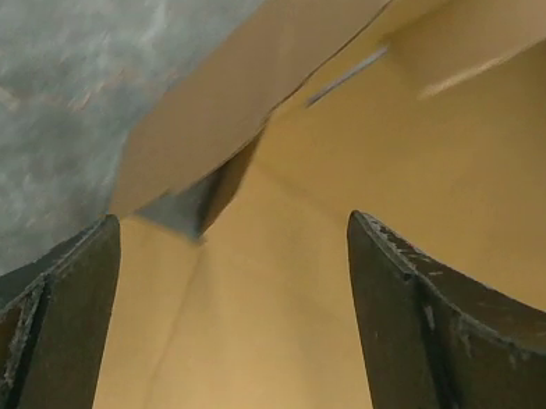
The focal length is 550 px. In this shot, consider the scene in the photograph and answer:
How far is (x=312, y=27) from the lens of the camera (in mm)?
160

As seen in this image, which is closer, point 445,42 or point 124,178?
point 445,42

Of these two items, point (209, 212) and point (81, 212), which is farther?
point (209, 212)

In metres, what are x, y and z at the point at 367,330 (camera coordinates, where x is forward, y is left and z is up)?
(0.132, -0.022, -0.029)

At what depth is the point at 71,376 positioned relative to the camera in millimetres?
108

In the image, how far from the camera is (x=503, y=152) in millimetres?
265

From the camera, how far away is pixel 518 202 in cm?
29.1

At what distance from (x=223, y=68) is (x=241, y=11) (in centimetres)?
14.9

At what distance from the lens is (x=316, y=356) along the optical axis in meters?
0.326

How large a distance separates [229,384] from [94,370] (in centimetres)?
17.4

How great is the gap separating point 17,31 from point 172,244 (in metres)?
0.130

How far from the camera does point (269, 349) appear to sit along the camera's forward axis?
1.006 feet

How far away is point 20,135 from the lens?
0.804 ft

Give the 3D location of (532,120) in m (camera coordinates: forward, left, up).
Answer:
(0.241, -0.113, 0.037)

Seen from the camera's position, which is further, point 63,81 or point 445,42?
point 63,81

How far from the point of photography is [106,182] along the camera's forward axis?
0.876 feet

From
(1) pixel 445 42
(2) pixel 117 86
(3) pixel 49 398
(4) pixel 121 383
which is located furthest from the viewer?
(2) pixel 117 86

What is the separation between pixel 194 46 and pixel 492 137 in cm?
16.9

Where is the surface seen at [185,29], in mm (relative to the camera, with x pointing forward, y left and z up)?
(311, 51, 102)

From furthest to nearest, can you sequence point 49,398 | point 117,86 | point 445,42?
point 117,86 > point 445,42 > point 49,398

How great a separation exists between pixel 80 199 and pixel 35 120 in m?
0.043

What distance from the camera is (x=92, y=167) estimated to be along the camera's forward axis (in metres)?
0.264

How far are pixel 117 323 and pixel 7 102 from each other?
116 mm
